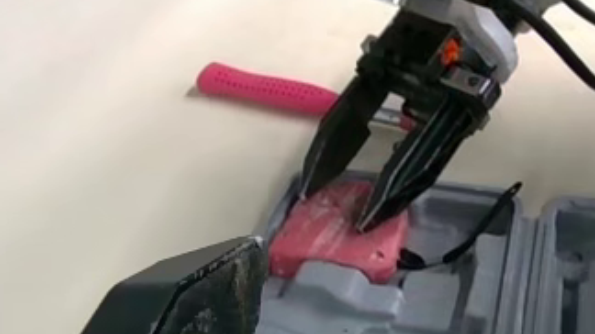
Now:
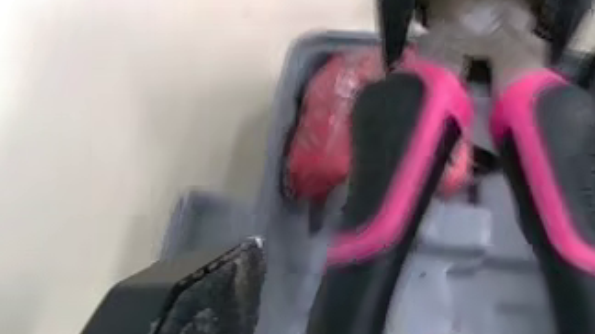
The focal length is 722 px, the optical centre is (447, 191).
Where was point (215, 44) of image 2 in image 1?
[251, 178]
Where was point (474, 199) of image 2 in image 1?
[398, 285]
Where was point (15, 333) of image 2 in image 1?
out of view
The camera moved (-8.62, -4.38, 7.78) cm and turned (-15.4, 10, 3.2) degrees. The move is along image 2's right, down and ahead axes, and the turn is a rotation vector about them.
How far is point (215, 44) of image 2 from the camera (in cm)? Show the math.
Same point in image 1: (251, 178)
Lens distortion: small
Corrected for the turn = (251, 178) rotated by (15.4, -10, -3.2) degrees = (89, -14)
Disparity in x = 89 − 215 = -126 px
Pixels from centre = 89 − 447 = -358 px
Depth = (focal length × move right − pixels from centre × move ahead) ÷ disparity = (722 × (-8.62) − (-358) × 7.78) ÷ (-126) = (-6223.64 − (-2785.24)) ÷ (-126) = -3438.4 ÷ (-126) = 27.3 cm
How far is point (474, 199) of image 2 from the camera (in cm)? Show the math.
Same point in image 1: (398, 285)
Lens distortion: small
Corrected for the turn = (398, 285) rotated by (15.4, -10, -3.2) degrees = (268, 96)
Disparity in x = 268 − 474 = -206 px
Pixels from centre = 268 − 447 = -179 px
Depth = (focal length × move right − pixels from centre × move ahead) ÷ disparity = (722 × (-8.62) − (-179) × 7.78) ÷ (-206) = (-6223.64 − (-1392.62)) ÷ (-206) = -4831.02 ÷ (-206) = 23.5 cm
